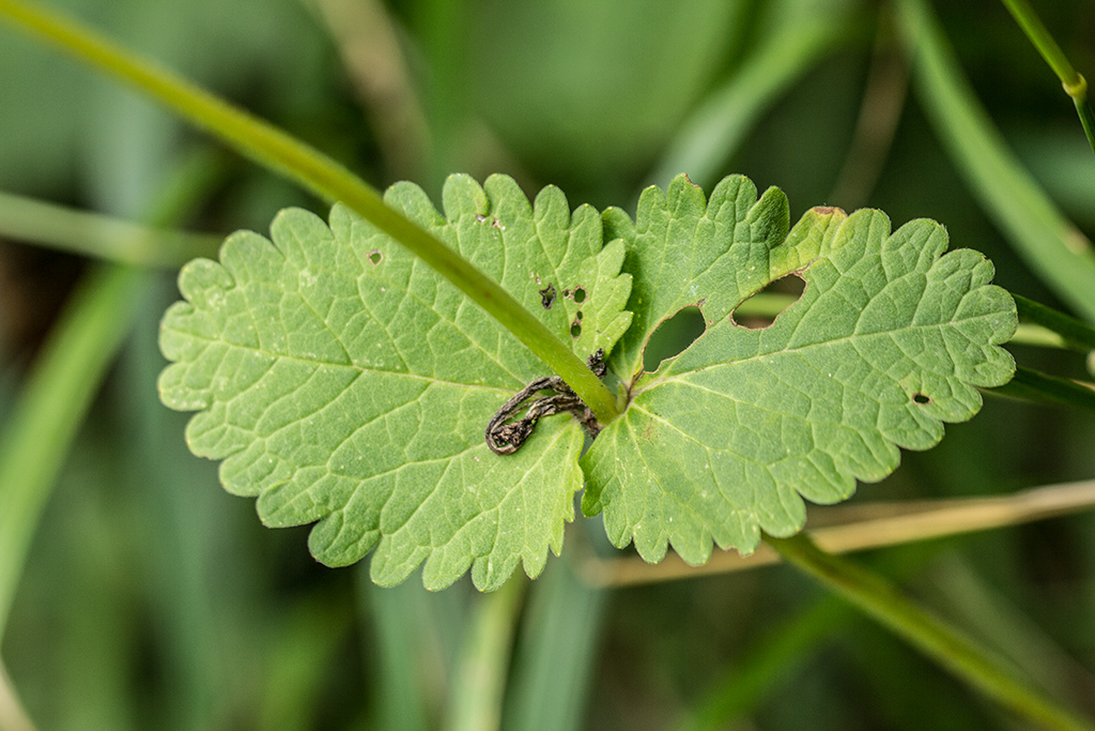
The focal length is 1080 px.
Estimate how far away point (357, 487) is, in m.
0.080
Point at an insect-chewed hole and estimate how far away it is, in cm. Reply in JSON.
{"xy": [769, 303], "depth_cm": 9.7}
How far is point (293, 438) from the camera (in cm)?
8.1
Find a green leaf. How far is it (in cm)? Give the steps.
Position in the image: (394, 379)
Edges: (164, 399), (610, 350)
Span in the image = √((610 - 164)² + (399 - 350)²) = 449 px
True span ≈ 3.4 cm
Distance from the camera = focal length × true span / span in the image = 1080 × 3.4 / 449 = 8.2 cm
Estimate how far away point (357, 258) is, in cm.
8.1
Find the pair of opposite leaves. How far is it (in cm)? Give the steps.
Position in the image: (692, 431)
Edges: (167, 399), (1014, 326)
Span in the image = √((1014 - 167)² + (399 - 326)²) = 850 px
True span ≈ 6.2 cm
Distance from the camera = focal length × true span / span in the image = 1080 × 6.2 / 850 = 7.9 cm
